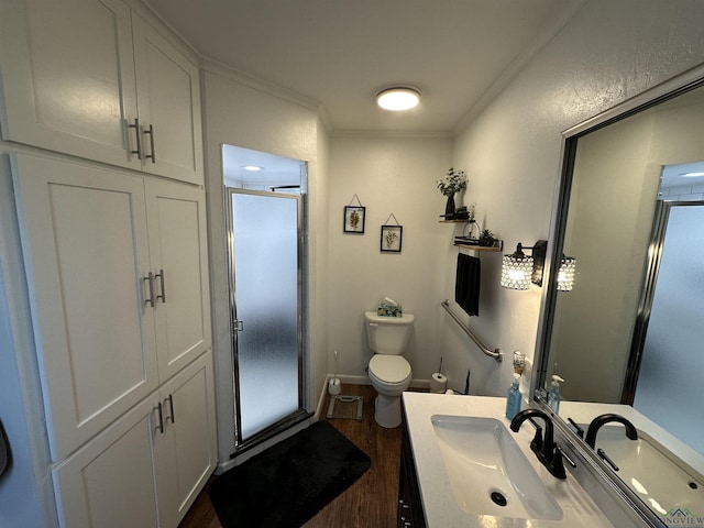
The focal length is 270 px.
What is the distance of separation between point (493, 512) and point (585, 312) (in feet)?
2.59

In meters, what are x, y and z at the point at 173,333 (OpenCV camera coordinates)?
(-0.88, 0.34, 1.33)

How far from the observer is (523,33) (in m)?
1.20

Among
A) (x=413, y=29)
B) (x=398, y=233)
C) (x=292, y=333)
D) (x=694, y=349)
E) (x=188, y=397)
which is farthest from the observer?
(x=398, y=233)

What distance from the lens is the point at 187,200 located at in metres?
1.39

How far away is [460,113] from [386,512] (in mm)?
2746

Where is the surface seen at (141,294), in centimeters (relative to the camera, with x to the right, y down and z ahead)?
(-88, 13, 113)

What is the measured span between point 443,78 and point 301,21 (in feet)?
2.85

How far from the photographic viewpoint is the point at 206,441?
1.63 meters

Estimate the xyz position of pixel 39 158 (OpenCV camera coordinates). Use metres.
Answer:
(-0.90, -0.30, 0.78)

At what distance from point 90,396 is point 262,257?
1.11 meters

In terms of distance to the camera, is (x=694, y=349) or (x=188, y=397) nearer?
(x=694, y=349)

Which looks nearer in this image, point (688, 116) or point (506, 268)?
point (688, 116)

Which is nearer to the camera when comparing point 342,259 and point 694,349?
point 694,349

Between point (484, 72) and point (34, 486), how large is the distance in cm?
253

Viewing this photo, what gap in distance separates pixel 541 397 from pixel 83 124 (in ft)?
6.55

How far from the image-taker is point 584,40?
975 mm

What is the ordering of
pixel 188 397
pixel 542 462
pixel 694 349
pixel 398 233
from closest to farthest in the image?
pixel 694 349 → pixel 542 462 → pixel 188 397 → pixel 398 233

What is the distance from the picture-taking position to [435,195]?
8.55ft

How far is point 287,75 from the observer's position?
5.22 feet

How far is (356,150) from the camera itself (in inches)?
101

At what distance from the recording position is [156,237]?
1.20 meters

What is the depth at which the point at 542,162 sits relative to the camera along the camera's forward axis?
121 centimetres
